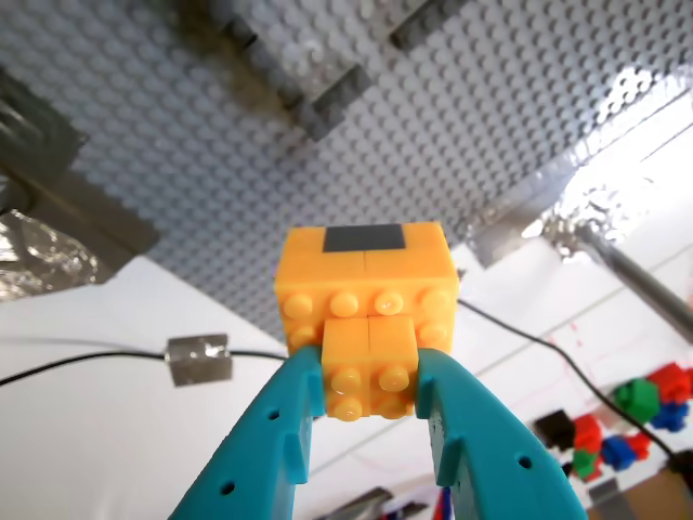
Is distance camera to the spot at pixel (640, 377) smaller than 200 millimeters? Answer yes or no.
No
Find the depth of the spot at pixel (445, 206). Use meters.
0.22
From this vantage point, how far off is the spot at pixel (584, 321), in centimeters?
34
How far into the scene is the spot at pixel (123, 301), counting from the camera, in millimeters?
210
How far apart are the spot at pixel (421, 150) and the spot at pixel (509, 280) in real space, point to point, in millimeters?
136
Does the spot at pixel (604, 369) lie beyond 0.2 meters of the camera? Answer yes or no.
Yes
